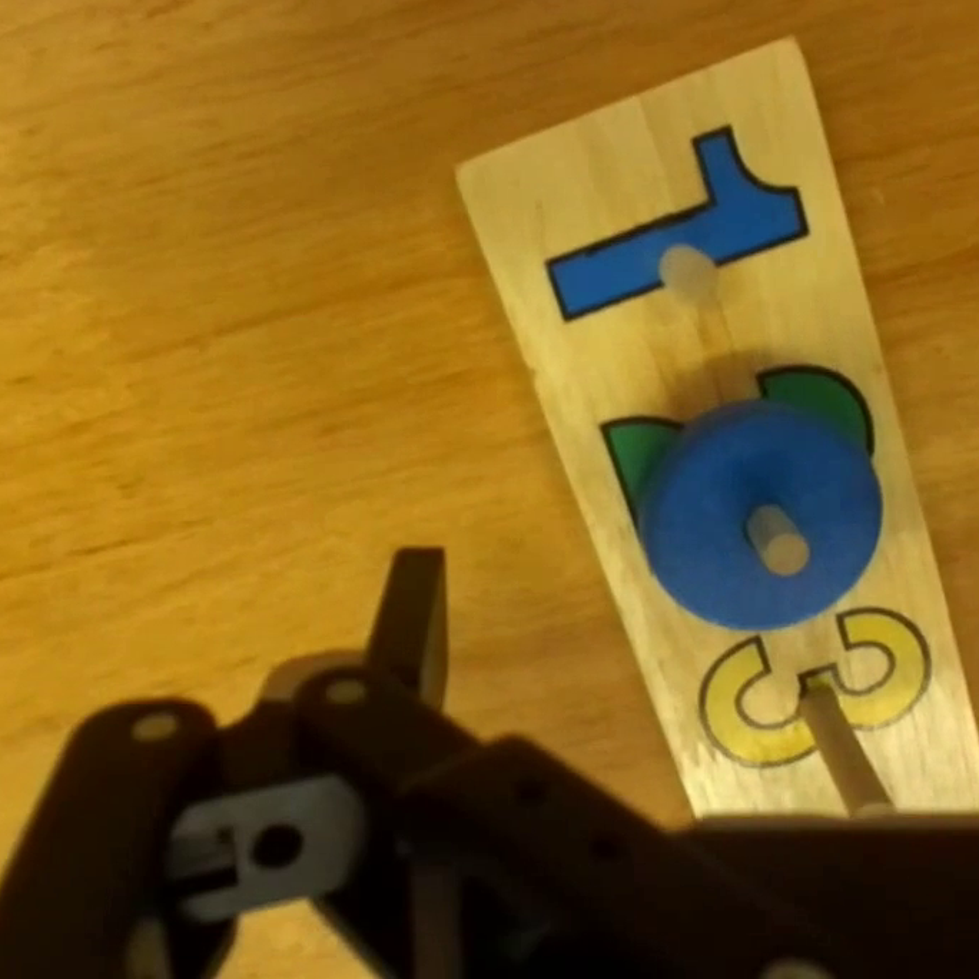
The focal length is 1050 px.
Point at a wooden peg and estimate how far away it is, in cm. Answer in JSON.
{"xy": [777, 541], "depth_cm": 15.2}
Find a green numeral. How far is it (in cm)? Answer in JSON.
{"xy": [822, 404], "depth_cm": 16.7}
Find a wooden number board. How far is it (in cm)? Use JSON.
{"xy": [600, 364], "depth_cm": 16.3}
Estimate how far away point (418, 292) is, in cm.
16.5
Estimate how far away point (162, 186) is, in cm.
15.8
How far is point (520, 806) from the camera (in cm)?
8.8
